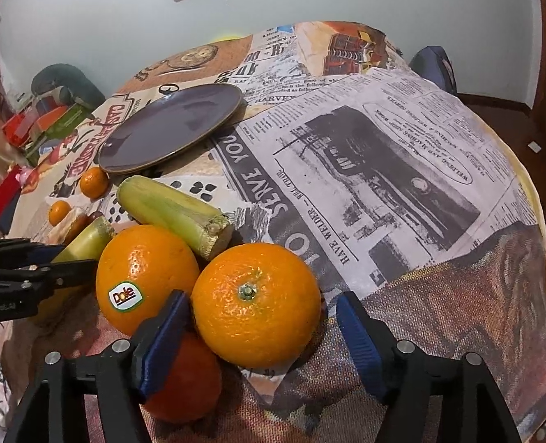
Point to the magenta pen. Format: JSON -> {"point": null}
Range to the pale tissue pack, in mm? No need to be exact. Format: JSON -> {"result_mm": null}
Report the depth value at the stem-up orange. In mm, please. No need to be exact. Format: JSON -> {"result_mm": 98}
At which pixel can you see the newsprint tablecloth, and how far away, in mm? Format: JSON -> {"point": [413, 191], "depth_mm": 161}
